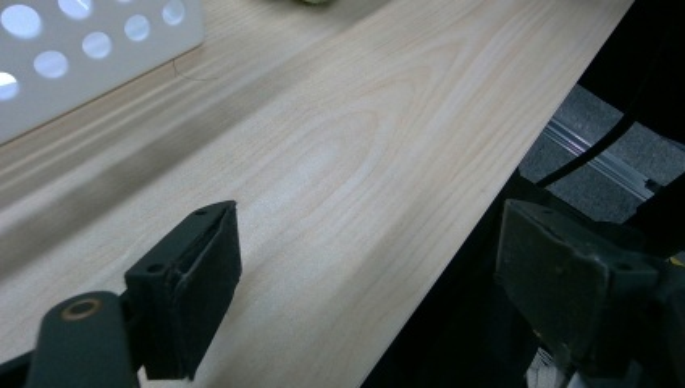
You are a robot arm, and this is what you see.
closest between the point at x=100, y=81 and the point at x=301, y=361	point at x=301, y=361
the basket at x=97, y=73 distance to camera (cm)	12.4
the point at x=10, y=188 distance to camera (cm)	11.1
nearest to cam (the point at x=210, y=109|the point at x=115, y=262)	point at x=115, y=262
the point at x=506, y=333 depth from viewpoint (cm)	19.4
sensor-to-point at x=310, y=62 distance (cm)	16.4
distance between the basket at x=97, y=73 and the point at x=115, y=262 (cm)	6.9
